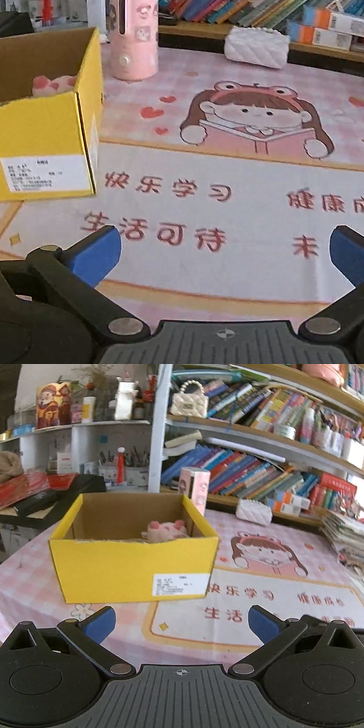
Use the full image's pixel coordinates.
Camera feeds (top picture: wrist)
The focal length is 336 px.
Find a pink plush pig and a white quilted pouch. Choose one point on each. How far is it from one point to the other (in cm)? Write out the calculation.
Pink plush pig: at (54, 85), depth ≈ 36.7 cm
White quilted pouch: at (257, 47), depth ≈ 61.9 cm
Difference across the image ≈ 29.4 cm
Depth difference = 61.9 - 36.7 = 25.2 cm
Total distance = √(difference across the image² + depth difference²) = √(29.4² + 25.2²) = 38.7 cm
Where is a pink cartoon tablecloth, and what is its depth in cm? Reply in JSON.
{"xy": [258, 192], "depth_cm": 35.3}
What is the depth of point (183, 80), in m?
0.569
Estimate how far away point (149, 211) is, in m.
0.317
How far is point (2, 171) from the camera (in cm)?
27.5
